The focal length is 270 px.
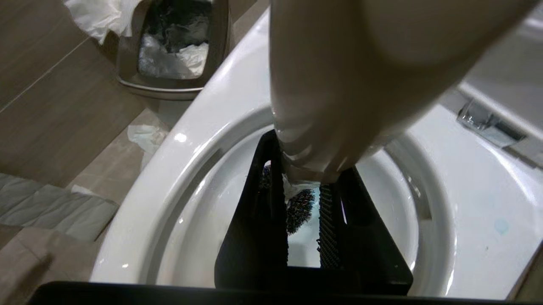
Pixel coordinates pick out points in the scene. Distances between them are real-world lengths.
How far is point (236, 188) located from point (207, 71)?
0.202m

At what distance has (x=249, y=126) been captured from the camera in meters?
0.330

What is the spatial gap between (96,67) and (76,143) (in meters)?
0.204

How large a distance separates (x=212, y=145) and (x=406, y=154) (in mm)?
227

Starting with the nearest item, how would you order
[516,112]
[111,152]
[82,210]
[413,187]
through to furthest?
[516,112], [413,187], [82,210], [111,152]

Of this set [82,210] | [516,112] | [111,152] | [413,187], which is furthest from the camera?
[111,152]

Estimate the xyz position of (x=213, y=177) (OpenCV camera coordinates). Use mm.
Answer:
(-75, 33, 348)

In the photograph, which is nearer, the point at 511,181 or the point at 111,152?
the point at 511,181

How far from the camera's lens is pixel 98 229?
2.092 ft

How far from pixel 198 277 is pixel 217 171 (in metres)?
0.140

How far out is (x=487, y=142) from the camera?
0.302 meters

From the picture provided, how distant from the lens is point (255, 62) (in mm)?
322

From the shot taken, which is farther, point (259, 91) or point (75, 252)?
point (75, 252)

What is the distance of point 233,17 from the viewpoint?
812mm

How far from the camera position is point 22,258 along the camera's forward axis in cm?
64.7

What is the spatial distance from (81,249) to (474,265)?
2.554ft

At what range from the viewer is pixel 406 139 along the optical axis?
309 mm

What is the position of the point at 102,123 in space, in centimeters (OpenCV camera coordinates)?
(-40.9, -6.6, 65.8)

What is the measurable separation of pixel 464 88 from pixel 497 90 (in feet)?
0.087

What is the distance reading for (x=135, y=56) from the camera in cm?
46.4

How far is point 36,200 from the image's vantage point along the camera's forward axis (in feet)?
1.548

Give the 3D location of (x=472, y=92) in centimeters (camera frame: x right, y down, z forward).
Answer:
(20.0, -5.8, 27.3)

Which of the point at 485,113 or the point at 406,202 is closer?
the point at 485,113
